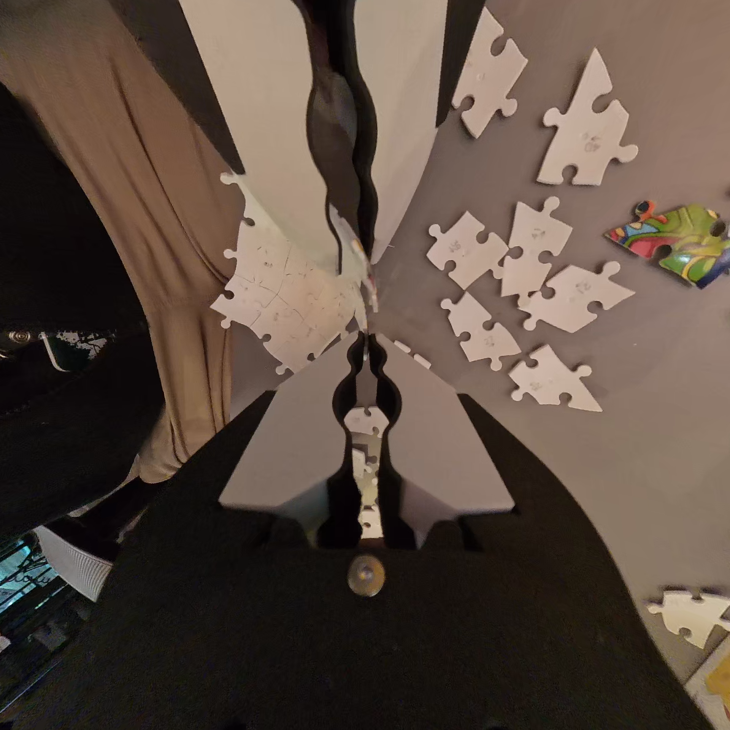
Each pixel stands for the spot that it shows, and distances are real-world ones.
What is the distance between the spot at pixel [705, 185] and the spot at pixel [554, 207], measured point to point?
Answer:
roughly 4.8 cm
Would the spot at pixel [243, 154] be more than 5 cm from the camera in this shot? True or false?
Answer:
true
I'd like to know how much farther the spot at pixel [114, 405] is than the spot at pixel [467, 156] from where the camera is.
Answer:
roughly 13.0 cm
distance from camera to the spot at pixel [554, 207]?
Answer:
roughly 12.9 cm
From this vantage point, how far off is the spot at pixel [324, 389]?
Answer:
roughly 9.6 cm
What distance is the spot at pixel [705, 185] from the camera at?
Answer:
roughly 11.3 cm
